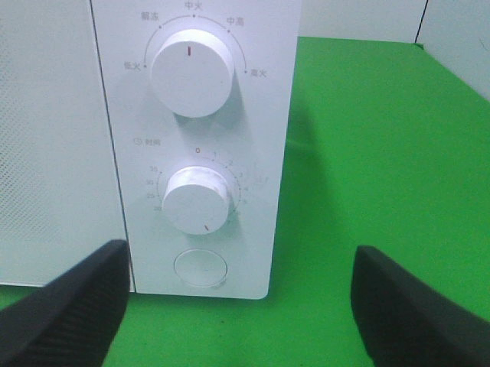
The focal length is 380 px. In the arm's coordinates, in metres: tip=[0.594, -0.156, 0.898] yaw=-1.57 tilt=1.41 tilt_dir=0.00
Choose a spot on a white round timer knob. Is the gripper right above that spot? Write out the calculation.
White round timer knob: pixel (197, 199)
Where the gripper would land: below the image
Error right in the image ≈ -0.022 m
Error up in the image ≈ 0.080 m
Image right, in the arm's axes = (cos(yaw), sin(yaw)) = (cos(-1.57), sin(-1.57)) = (0.001, -1.000)
Image up, in the arm's axes = (-sin(yaw), cos(yaw)) = (1.000, 0.001)
Move = error right × image right + error up × image up = -0.022 × (0.001, -1.000) + 0.080 × (1.000, 0.001) = (0.080, 0.022) m
New position = tip + move = (0.594, -0.156) + (0.080, 0.022) = (0.674, -0.134) m
Length of the move = √(0.080² + 0.022²) = 0.083 m
Lined up (within 0.02 m)? 0.083 ≥ 0.02, so no
